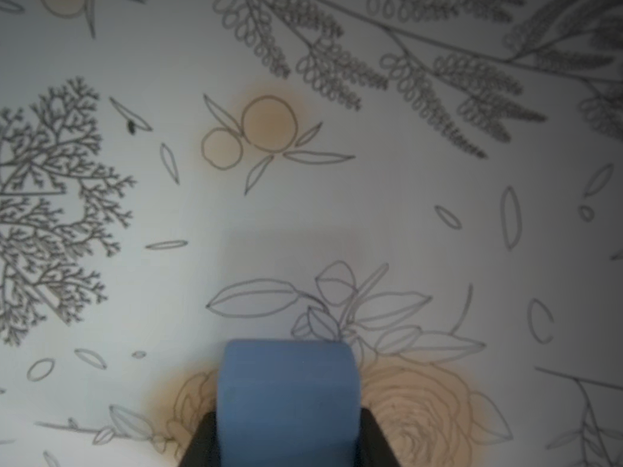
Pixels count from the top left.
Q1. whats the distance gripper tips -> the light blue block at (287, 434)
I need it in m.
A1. 0.018m

